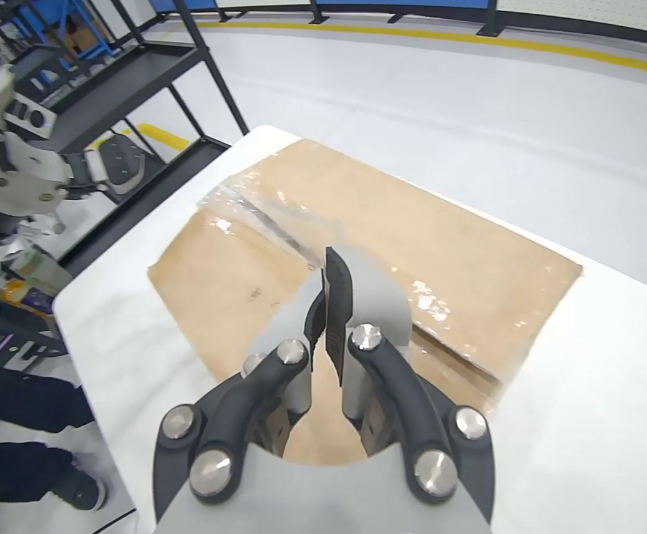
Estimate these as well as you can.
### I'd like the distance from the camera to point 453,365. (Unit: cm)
about 19.1 cm

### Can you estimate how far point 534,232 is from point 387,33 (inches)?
about 72.4 in

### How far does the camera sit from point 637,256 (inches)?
about 35.5 in

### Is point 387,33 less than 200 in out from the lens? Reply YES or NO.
YES

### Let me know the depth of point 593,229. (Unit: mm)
about 986 mm

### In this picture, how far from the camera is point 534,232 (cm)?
about 103.9 cm

